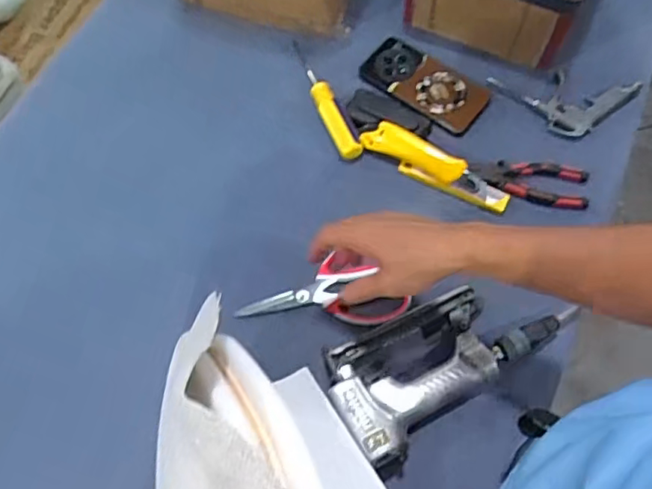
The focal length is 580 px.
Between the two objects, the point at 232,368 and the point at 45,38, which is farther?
the point at 45,38

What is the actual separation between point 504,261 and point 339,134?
1.073 feet

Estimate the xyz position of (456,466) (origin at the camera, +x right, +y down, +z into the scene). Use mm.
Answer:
(133, 225, 586)

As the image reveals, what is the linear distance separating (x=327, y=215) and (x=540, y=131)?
0.283 meters

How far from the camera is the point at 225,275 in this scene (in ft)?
2.431

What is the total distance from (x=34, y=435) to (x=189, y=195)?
1.052 feet

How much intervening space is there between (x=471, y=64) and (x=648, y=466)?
55.9 cm

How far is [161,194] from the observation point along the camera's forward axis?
2.364ft

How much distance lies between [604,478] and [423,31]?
0.596 meters

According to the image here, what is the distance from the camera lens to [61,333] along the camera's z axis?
677mm

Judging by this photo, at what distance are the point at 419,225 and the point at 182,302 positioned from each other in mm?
357

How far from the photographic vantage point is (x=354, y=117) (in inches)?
28.73

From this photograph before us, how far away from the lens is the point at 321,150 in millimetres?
724

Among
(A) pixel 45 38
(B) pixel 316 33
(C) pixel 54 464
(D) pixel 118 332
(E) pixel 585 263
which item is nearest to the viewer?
(E) pixel 585 263

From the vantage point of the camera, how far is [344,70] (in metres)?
0.773

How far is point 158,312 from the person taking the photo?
70.9 cm

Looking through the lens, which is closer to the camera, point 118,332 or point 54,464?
point 54,464

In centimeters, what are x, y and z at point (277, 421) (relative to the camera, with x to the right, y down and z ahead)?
(-3.1, 11.5, 37.7)

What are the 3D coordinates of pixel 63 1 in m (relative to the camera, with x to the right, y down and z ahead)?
(-0.781, -0.725, 1.719)

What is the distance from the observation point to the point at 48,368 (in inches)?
25.95

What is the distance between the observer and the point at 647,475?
12.81 inches

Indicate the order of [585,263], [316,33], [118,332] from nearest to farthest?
[585,263], [118,332], [316,33]

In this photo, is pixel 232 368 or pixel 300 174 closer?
pixel 232 368
